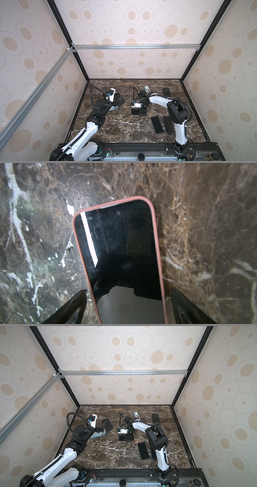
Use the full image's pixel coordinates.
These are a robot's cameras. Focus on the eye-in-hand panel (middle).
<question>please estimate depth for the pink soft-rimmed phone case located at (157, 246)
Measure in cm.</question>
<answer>7.8 cm</answer>
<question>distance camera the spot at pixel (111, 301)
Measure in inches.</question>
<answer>3.9 in</answer>
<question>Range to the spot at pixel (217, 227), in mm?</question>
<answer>81 mm</answer>
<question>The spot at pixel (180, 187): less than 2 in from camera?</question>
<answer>No</answer>
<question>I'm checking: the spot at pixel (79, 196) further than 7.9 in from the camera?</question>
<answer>No</answer>
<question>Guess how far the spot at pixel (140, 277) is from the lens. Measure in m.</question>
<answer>0.087 m</answer>
